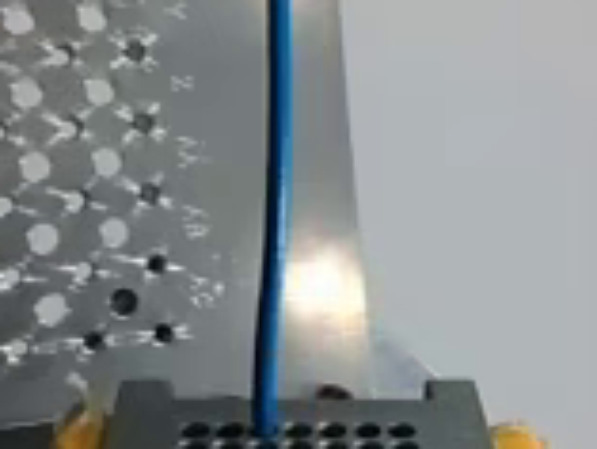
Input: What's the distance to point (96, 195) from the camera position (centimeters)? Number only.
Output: 32.0
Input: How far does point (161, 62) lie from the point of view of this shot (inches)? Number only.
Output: 12.8
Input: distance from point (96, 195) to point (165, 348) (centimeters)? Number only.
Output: 4.7
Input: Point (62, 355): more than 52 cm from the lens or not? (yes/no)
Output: No.
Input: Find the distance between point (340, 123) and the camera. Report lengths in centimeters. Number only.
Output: 34.0
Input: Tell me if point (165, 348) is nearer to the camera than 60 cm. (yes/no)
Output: Yes.
